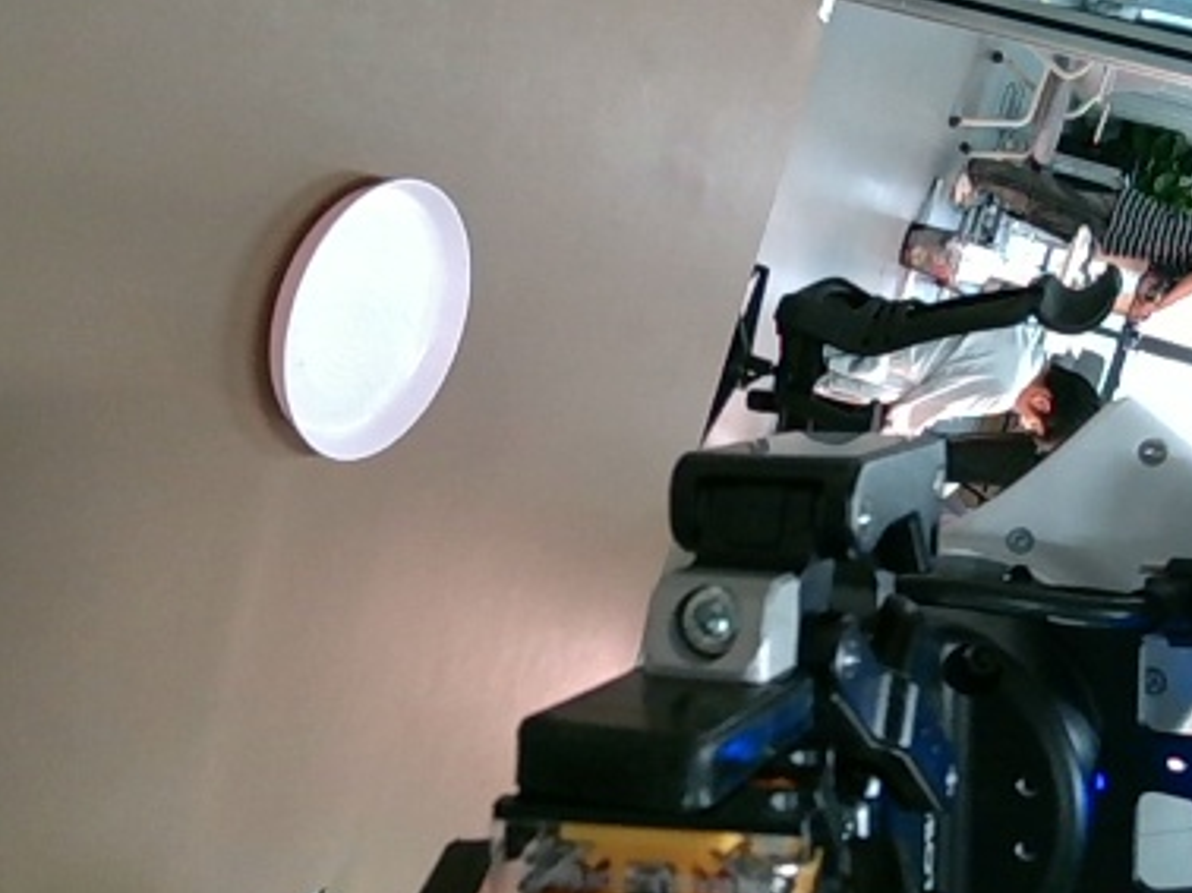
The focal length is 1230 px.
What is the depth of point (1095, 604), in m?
0.247
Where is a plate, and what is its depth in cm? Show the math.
Location: (373, 298)
Edge pixels: (334, 458), (403, 180)
Size in the image = √((403 − 334)² + (458 − 180)²) = 286 px
True size ≈ 18.6 cm
Distance = focal length × true size ÷ size in the image = 1230 × 18.6 ÷ 286 = 80.0 cm
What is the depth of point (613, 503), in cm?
130.7
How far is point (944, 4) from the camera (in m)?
1.424
